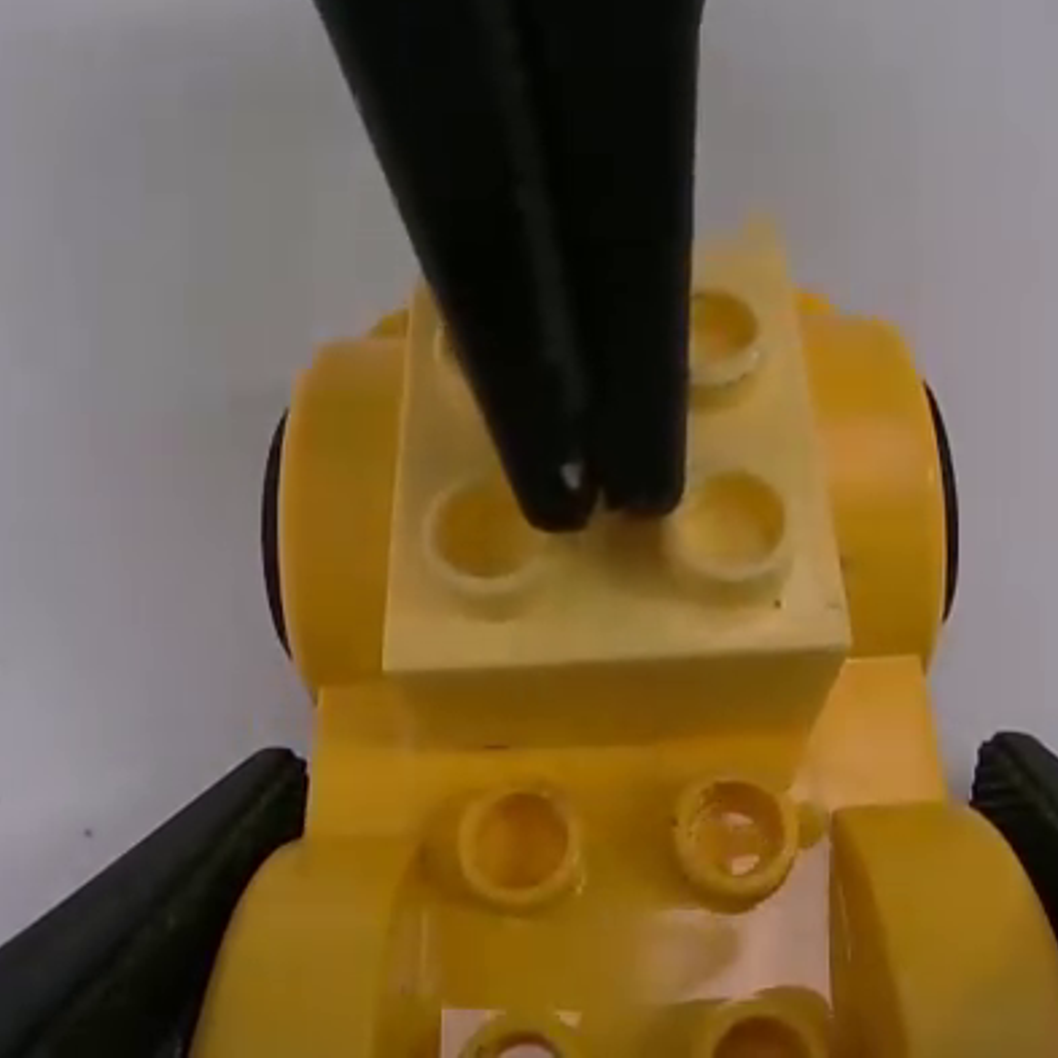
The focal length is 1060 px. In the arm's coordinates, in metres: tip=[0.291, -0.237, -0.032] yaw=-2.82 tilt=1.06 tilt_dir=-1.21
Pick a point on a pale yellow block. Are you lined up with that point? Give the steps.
Pale yellow block: pixel (615, 623)
Where the gripper would land if lowered vertically: (642, 803)
Gap right in the image ≈ 0.000 m
Gap up in the image ≈ 0.004 m
Image right, in the arm's axes = (cos(yaw), sin(yaw)) = (cos(-2.82), sin(-2.82)) = (-0.949, -0.316)
Image up, in the arm's axes = (-sin(yaw), cos(yaw)) = (0.316, -0.949)
Move = gap right × image right + gap up × image up = 0.000 × (-0.949, -0.316) + 0.004 × (0.316, -0.949) = (0.001, -0.004) m
New position = tip + move = (0.291, -0.237) + (0.001, -0.004) = (0.292, -0.241) m
Length of the move = √(0.001² + (-0.004)²) = 0.004 m
Lined up (within 0.02 m)? 0.004 < 0.02, so yes
